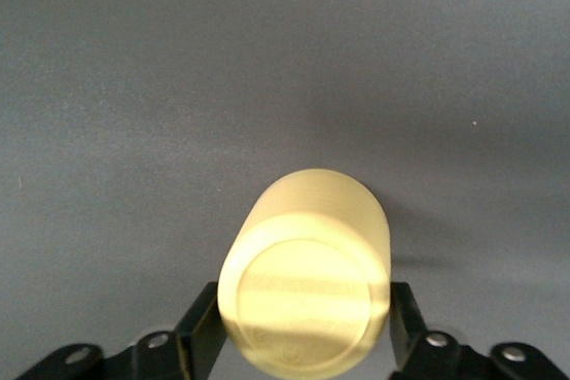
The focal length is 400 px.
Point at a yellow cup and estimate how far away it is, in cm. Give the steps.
Location: (304, 284)
Edge pixels: (236, 239), (386, 313)
Size in pixels = sqrt((386 - 236)^2 + (313 - 239)^2) = 167 px
Actual size: about 5.5 cm
Distance = focal length * actual size / size in pixels = 400 * 5.5 / 167 = 13.2 cm
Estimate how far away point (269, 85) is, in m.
0.205
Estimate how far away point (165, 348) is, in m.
0.110
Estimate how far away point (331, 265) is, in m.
0.128
